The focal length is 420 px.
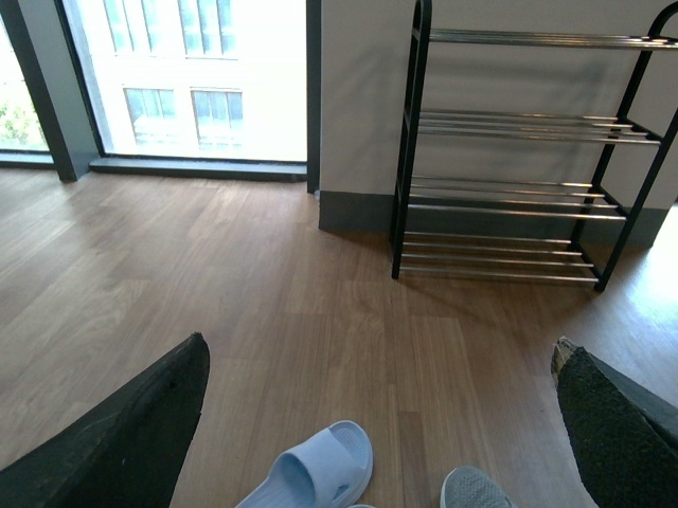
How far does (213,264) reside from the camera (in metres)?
1.054

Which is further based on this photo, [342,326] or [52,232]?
[52,232]

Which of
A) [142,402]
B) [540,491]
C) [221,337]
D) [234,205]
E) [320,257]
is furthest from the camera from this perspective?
[234,205]

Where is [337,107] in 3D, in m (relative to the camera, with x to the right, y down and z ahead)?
(-0.002, -0.353, 0.986)

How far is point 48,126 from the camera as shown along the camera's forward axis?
146.6 cm

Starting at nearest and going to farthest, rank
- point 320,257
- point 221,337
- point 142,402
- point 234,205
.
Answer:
point 142,402, point 221,337, point 320,257, point 234,205

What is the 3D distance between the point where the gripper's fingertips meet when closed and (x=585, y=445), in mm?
48

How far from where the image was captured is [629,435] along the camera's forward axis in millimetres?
74

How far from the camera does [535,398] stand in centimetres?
69.5

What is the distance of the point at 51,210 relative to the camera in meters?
1.361

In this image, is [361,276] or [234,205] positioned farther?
[234,205]

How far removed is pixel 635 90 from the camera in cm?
87.6

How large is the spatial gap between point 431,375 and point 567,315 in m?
0.345

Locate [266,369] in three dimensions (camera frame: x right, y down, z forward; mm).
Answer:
(-128, 198, 748)

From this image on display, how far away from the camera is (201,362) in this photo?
95mm

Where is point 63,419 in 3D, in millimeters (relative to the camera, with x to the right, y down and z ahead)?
(-432, 253, 655)

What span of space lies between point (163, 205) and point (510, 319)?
43.24 inches

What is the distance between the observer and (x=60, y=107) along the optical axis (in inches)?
57.43

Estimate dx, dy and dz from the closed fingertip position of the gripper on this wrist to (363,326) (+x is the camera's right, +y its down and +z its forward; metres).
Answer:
(0.042, 0.114, 0.739)

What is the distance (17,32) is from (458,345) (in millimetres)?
1601

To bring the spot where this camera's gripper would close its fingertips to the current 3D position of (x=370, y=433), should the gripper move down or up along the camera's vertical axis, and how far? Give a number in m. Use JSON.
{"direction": "down", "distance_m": 0.246}

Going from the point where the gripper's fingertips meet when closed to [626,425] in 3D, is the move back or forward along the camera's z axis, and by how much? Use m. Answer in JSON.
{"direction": "back", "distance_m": 0.027}

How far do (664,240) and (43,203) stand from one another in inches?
74.54

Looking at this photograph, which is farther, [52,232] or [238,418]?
[52,232]

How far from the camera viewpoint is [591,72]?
2.876 ft

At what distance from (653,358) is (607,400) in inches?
34.56

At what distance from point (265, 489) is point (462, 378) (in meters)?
0.373
